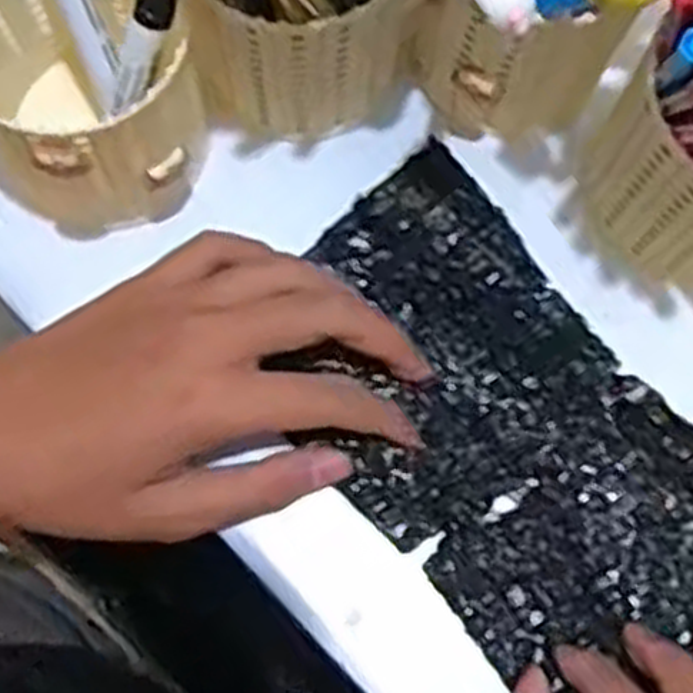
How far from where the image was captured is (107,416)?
37.5 cm

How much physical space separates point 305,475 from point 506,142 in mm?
163

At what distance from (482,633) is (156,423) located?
145 millimetres

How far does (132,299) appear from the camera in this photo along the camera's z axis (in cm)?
40.9

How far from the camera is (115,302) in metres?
0.41

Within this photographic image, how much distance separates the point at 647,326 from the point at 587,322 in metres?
0.03

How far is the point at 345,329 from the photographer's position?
0.40 m

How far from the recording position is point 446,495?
423 millimetres

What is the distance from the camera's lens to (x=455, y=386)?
0.44m

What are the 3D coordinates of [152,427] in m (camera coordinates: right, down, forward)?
(-0.065, 0.027, 0.373)

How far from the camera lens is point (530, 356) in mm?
432

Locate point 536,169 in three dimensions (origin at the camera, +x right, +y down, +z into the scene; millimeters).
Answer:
(78, -73, 456)

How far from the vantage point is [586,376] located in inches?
16.86

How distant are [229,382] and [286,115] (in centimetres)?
12.2

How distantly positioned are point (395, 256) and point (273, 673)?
0.44m

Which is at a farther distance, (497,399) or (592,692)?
(497,399)

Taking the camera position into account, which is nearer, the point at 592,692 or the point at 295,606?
the point at 592,692

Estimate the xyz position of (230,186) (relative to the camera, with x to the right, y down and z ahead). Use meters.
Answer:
(-0.047, -0.065, 0.451)

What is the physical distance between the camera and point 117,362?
15.01 inches

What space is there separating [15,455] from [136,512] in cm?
4.6

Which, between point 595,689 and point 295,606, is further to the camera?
point 295,606
